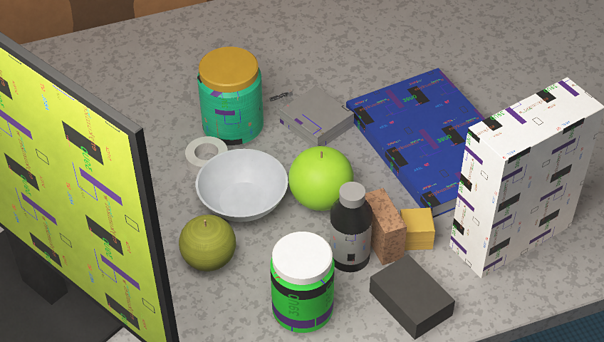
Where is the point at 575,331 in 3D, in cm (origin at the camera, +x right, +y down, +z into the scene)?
(56.3, 33.1, 209.4)

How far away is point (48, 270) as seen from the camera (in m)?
1.161

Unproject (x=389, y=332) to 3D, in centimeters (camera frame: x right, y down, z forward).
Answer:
(10.2, 18.8, 118.2)

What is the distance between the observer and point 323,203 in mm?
1268

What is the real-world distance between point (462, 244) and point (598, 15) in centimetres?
54.4

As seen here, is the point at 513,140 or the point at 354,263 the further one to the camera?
the point at 354,263

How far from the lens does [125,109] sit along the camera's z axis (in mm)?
1441

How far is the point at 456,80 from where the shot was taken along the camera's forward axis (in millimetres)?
1477

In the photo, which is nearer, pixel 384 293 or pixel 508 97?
pixel 384 293

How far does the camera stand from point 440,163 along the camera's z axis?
4.375 feet

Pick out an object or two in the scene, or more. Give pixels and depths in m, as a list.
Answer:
- block (412, 296): 1.179 m
- jar (302, 281): 1.108 m

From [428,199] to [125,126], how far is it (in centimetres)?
61.0

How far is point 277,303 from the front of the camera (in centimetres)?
115.7

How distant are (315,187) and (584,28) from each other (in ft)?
1.859

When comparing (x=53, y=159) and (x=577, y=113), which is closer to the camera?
(x=53, y=159)

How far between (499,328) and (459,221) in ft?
0.440

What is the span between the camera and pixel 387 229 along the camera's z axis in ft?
3.950

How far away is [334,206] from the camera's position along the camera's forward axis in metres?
1.191
